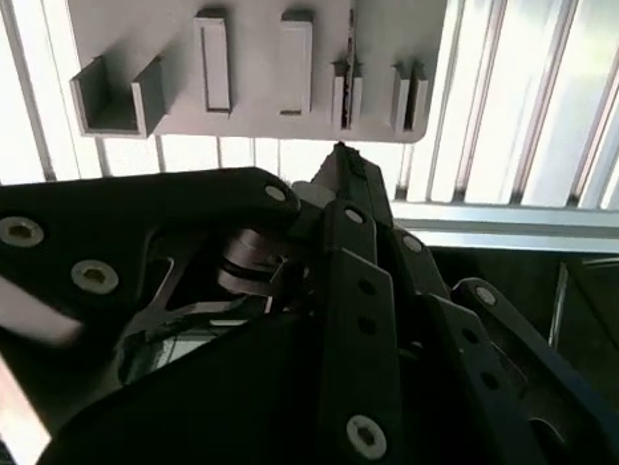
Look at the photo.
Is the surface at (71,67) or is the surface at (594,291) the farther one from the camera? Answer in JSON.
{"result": "surface at (594,291)"}
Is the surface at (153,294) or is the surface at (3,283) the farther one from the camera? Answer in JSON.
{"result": "surface at (153,294)"}
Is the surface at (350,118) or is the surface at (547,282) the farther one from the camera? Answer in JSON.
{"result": "surface at (547,282)"}
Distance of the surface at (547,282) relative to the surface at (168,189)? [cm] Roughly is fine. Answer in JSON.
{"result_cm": 151}
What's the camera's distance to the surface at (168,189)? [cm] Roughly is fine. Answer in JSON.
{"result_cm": 10}
